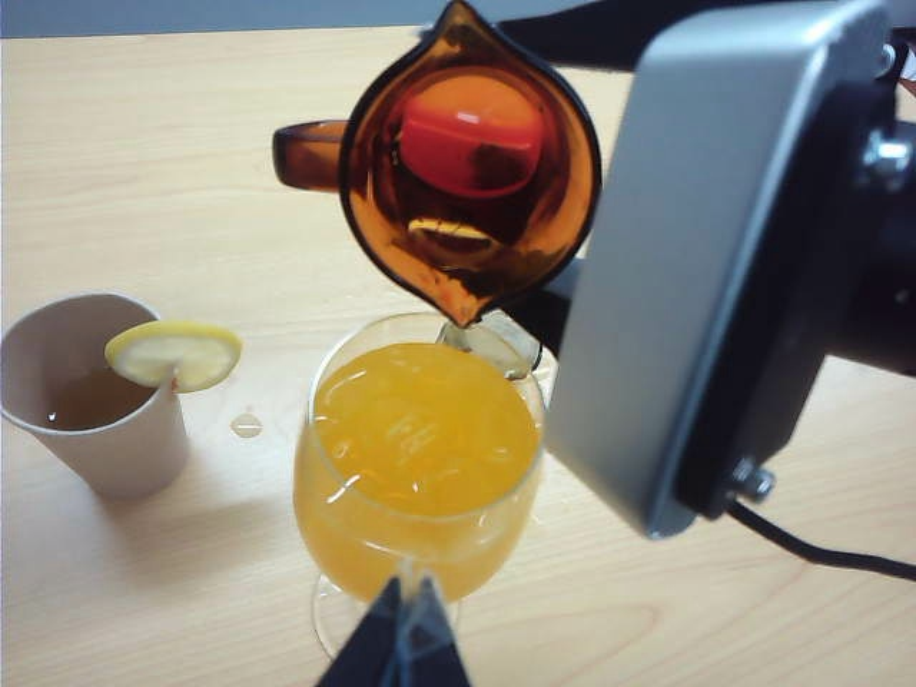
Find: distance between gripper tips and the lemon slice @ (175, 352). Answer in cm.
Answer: approximately 22.3 cm
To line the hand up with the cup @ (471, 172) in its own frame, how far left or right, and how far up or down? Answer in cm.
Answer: 0.9 cm right, 4.1 cm up
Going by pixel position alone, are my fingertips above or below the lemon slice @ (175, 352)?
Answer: below
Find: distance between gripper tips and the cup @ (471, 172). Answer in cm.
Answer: approximately 9.7 cm
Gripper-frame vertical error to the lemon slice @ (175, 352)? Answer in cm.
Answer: 6.0 cm down
